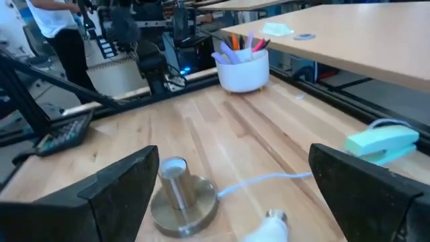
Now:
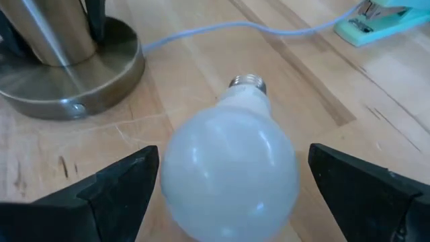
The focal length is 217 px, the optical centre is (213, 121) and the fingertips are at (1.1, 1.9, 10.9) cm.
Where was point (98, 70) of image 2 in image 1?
[196, 210]
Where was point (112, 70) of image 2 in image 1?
[203, 210]
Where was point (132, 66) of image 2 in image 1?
[213, 207]
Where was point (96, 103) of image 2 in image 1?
[195, 228]
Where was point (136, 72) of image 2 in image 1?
[214, 209]
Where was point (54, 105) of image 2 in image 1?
[176, 231]
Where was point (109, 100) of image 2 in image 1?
[202, 225]
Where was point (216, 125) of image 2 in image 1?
out of view
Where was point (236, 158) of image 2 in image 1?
out of view
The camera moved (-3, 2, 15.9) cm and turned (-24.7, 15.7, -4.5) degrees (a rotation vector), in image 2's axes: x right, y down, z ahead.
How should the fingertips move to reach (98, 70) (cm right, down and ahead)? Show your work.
Match in image 1: (196, 210)
Lens distortion: small
Without the rotation = (196, 210) rotated by (24.7, -15.7, 4.5) degrees = (133, 110)
Disparity in y = 110 − 70 = 40 px
Pixels from centre = 110 − 121 = -11 px
Depth = (focal length × move down − pixels from centre × move ahead) / disparity = (217 × 2 − (-11) × 15.9) / 40 = (434 − (-174.9)) / 40 = 608.9 / 40 = 15.2 cm
Right of the camera = (x − centre x) × depth / focal length = (98 − 213) × 15.2 / 217 = -8.1 cm
Down from the camera = (y − centre y) × depth / focal length = (70 − 121) × 15.2 / 217 = -3.6 cm
From the fingertips = (right, down, depth) − fingertips = (-8.1, -3.6, 15.2) − (1.1, 1.9, 10.9) = (-9.2, -5.5, 4.3) cm
Between the fingers? no
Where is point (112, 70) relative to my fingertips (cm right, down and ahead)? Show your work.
Match in image 1: (203, 210)
Lens distortion: small
Without the rotation = (203, 210) rotated by (24.7, -15.7, 4.5) degrees = (140, 110)
Disparity in y = 110 − 70 = 40 px
Pixels from centre = 110 − 121 = -11 px
Depth = (focal length × move down − pixels from centre × move ahead) / disparity = (217 × 2 − (-11) × 15.9) / 40 = (434 − (-174.9)) / 40 = 608.9 / 40 = 15.2 cm
Right of the camera = (x − centre x) × depth / focal length = (112 − 213) × 15.2 / 217 = -7.1 cm
Down from the camera = (y − centre y) × depth / focal length = (70 − 121) × 15.2 / 217 = -3.6 cm
From the fingertips = (right, down, depth) − fingertips = (-7.1, -3.6, 15.2) − (1.1, 1.9, 10.9) = (-8.2, -5.5, 4.3) cm
Between the fingers? no
